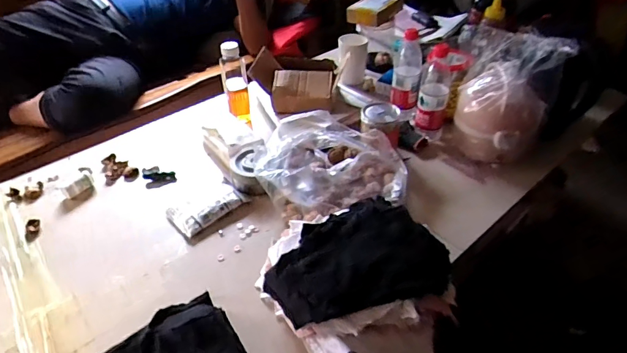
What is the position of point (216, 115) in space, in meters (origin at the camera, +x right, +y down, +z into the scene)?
(-0.240, -0.151, 1.057)

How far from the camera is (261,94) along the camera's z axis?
1105 mm

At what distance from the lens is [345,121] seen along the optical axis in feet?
3.145

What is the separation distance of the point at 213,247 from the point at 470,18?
91.3 cm

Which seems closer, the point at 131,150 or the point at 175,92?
the point at 131,150

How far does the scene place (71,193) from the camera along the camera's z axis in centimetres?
85.8

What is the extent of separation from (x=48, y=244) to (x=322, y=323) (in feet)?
1.779

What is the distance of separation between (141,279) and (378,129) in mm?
510

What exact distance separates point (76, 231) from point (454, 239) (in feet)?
2.351

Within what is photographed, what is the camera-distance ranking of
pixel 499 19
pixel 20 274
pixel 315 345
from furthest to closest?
pixel 499 19, pixel 20 274, pixel 315 345

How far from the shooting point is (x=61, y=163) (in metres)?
0.960

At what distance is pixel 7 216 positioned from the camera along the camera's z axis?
0.828 m

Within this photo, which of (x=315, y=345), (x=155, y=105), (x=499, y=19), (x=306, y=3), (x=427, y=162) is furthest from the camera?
(x=306, y=3)

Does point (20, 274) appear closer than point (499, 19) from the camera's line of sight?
Yes

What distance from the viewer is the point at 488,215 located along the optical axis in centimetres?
85.0

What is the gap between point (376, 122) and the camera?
85.7cm

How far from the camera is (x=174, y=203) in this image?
82.5cm

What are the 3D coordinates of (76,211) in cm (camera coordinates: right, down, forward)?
(-47.1, 7.0, 84.7)

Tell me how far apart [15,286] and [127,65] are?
0.770m

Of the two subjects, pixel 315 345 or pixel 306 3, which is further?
pixel 306 3

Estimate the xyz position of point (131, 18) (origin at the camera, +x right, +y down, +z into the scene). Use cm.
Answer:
(-59.2, -51.6, 139.0)

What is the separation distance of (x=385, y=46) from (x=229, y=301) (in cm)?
82.9

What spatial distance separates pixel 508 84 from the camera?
79.6 centimetres
